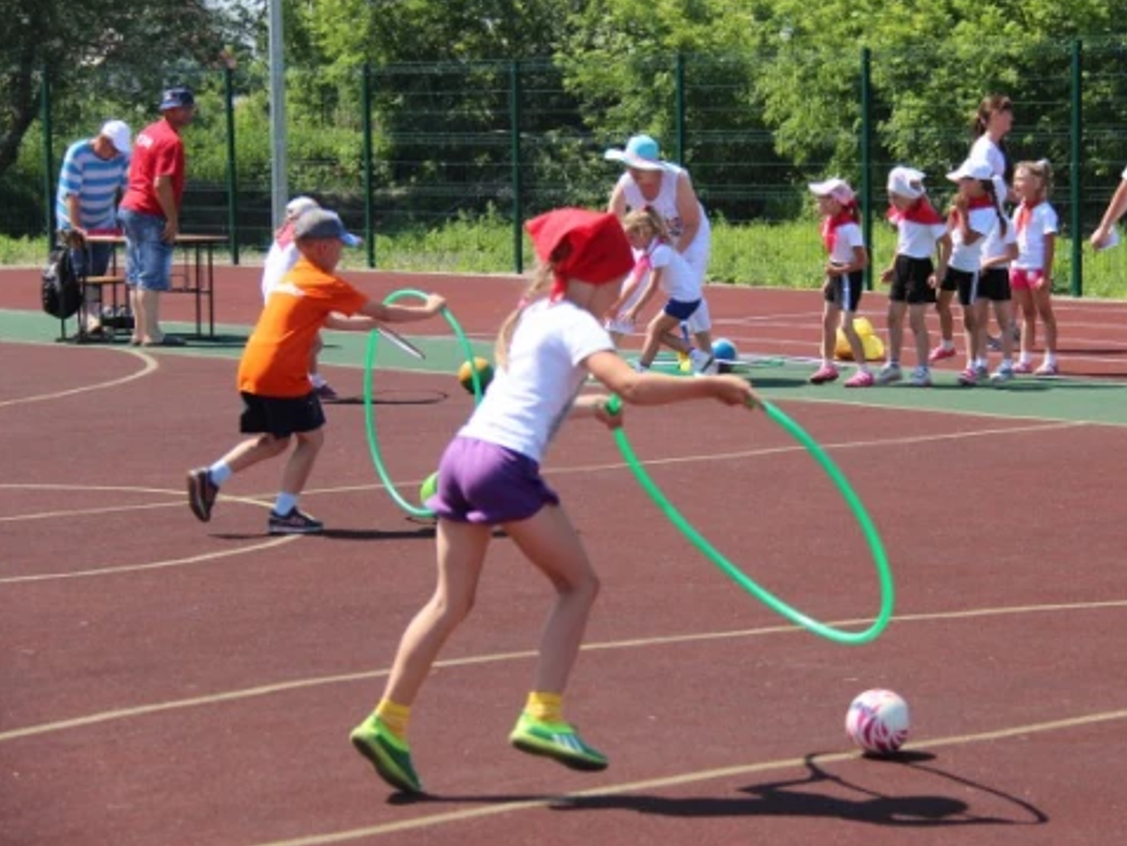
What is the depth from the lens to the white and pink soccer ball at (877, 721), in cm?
703.9
